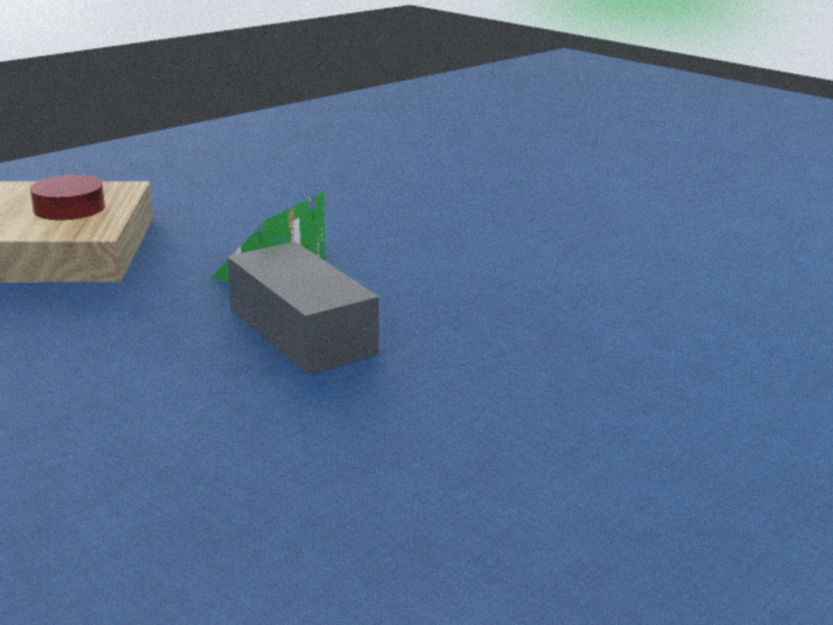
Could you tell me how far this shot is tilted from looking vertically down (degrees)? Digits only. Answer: 65
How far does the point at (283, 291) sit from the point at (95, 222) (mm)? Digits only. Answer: 189
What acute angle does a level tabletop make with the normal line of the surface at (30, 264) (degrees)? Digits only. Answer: 0
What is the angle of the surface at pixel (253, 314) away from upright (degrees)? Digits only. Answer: 0
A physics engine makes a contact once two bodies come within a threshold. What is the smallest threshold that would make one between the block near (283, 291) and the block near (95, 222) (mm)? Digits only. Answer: 89
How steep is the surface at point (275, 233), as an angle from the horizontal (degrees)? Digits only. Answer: 90
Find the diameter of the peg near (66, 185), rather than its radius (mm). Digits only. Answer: 48
